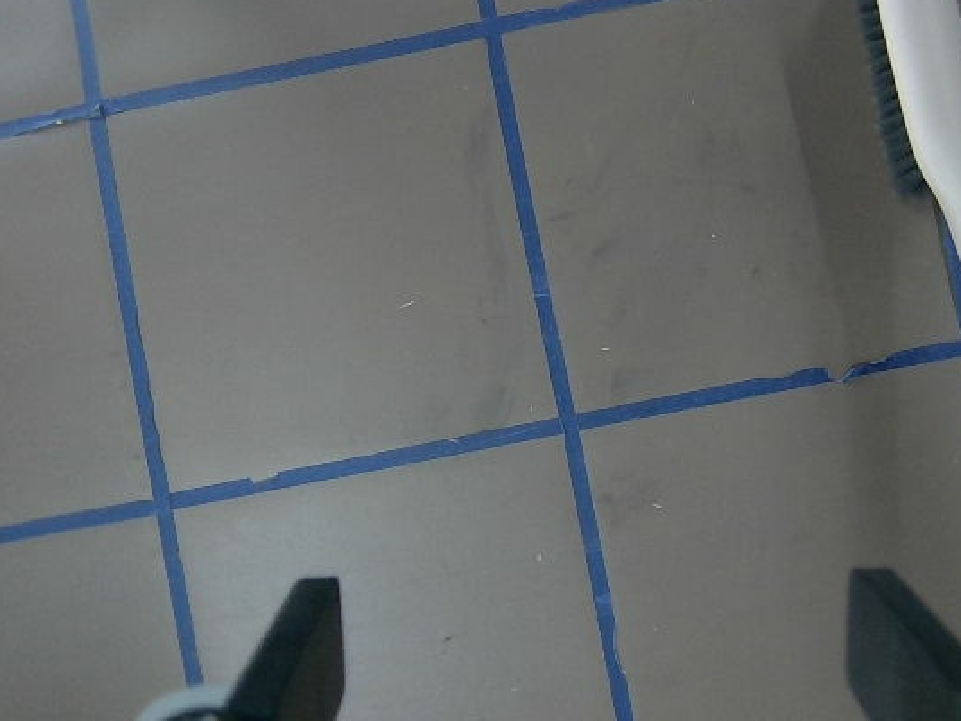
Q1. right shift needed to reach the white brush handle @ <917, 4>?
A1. Yes.

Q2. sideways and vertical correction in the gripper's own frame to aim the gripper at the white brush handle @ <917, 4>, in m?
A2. Right: 0.187 meters, up: 0.179 meters.

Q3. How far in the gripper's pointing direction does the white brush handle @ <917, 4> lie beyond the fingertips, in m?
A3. 0.294 meters.

